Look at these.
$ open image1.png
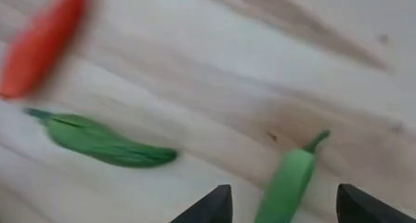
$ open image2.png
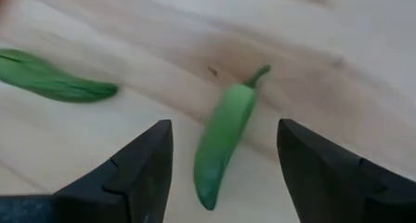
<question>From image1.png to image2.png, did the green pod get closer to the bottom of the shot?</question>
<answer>no</answer>
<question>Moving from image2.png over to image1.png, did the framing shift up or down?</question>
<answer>up</answer>
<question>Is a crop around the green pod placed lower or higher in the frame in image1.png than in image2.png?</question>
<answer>lower</answer>
